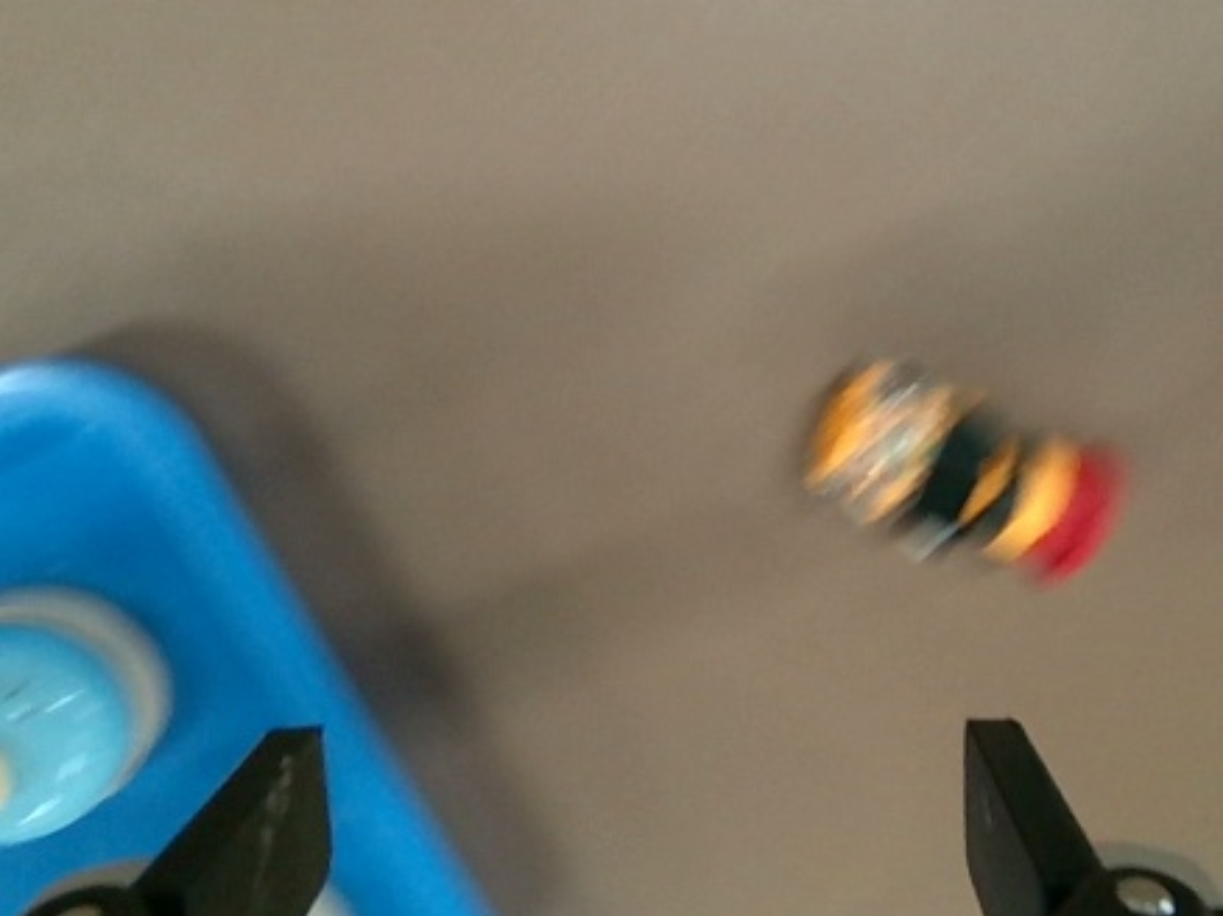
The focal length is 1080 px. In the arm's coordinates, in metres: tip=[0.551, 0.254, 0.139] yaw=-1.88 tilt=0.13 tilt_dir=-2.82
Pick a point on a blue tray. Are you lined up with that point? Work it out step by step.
Blue tray: pixel (51, 470)
Spot straight below the gripper: (633, 445)
Gap right in the picture ≈ -0.156 m
Gap up in the picture ≈ 0.001 m
Picture right, in the arm's axes = (cos(yaw), sin(yaw)) = (cos(-1.88), sin(-1.88)) = (-0.304, -0.953)
Picture up, in the arm's axes = (-sin(yaw), cos(yaw)) = (0.953, -0.304)
Move = gap right * picture right + gap up * picture up = -0.156 * (-0.304, -0.953) + 0.001 * (0.953, -0.304) = (0.048, 0.148) m
Target = tip + move = (0.551, 0.254) + (0.048, 0.148) = (0.599, 0.402) m
Distance to move = sqrt(0.048^2 + 0.148^2) = 0.156 m
Lined up (within 0.02 m)? 0.156 >= 0.02, so no
